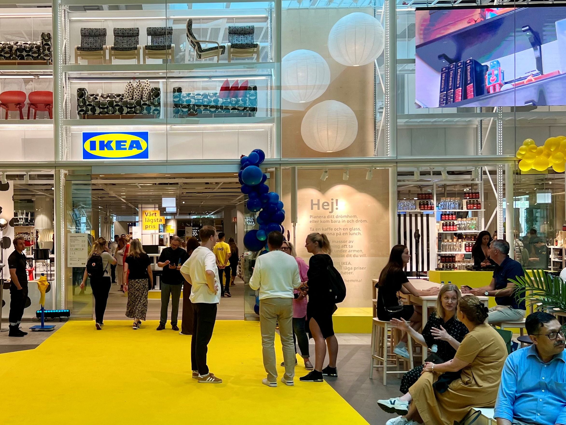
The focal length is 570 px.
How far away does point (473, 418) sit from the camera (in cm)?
354

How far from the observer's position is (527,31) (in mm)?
9094

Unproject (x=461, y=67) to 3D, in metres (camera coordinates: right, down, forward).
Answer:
(2.90, -2.35, 9.20)

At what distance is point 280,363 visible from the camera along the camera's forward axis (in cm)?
643

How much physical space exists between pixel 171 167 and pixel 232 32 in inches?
99.9

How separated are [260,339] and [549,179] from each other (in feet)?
16.7

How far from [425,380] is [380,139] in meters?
5.77

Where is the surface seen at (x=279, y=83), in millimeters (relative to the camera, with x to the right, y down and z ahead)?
(-49, -2106, 9281)

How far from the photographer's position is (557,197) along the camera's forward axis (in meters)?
8.81

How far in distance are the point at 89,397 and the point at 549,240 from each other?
23.4 feet

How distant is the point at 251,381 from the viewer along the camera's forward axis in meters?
5.65

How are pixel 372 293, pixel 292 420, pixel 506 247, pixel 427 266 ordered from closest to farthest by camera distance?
1. pixel 292 420
2. pixel 506 247
3. pixel 372 293
4. pixel 427 266

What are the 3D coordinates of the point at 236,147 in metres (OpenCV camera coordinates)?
(-0.79, -1.10, 9.60)

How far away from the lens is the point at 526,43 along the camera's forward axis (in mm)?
9070

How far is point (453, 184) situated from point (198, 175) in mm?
5215

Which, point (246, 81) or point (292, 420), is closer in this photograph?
point (292, 420)

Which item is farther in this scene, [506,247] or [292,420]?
[506,247]

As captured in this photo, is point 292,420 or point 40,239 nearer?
point 292,420

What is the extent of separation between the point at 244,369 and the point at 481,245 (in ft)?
14.7

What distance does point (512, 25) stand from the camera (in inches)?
359

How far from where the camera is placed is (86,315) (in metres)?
9.41

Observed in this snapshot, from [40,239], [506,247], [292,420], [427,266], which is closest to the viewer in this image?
[292,420]

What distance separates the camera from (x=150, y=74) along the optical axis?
9.78 m
